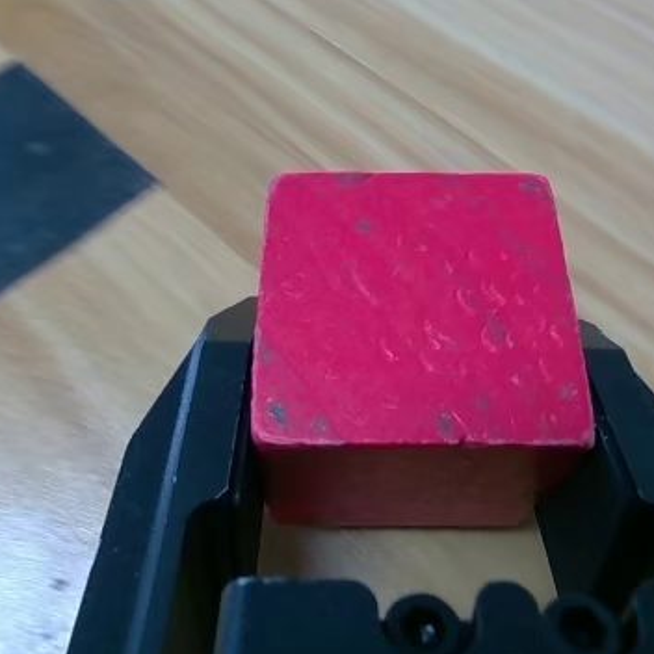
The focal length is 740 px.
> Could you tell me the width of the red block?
4.0 cm
